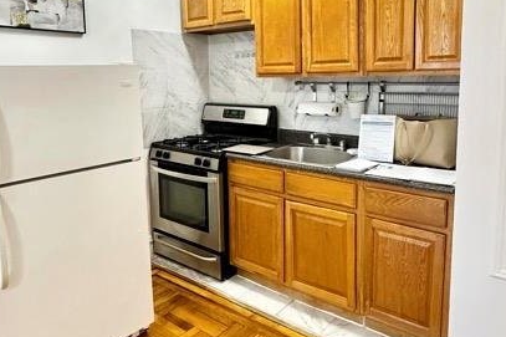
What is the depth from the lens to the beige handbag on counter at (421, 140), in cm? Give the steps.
Edges: (394, 143), (457, 143)
Physical size across the view ≈ 34.6 cm
Apparent size = 457 - 394 = 63 px
Focal length ≈ 400 px
Distance = focal length * physical size / apparent size = 400 * 34.6 / 63 = 219.7 cm
